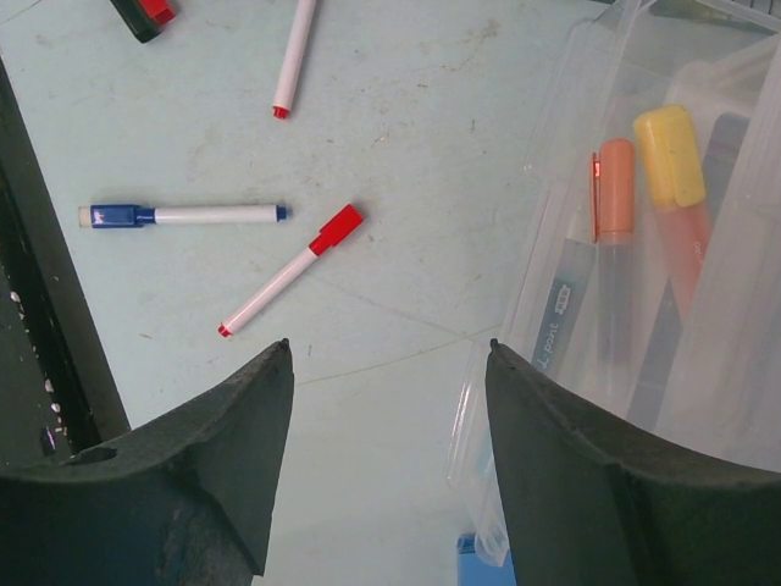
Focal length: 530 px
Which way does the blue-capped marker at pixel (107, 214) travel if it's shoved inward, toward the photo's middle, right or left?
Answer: right
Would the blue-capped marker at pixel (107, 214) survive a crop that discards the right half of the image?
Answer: yes
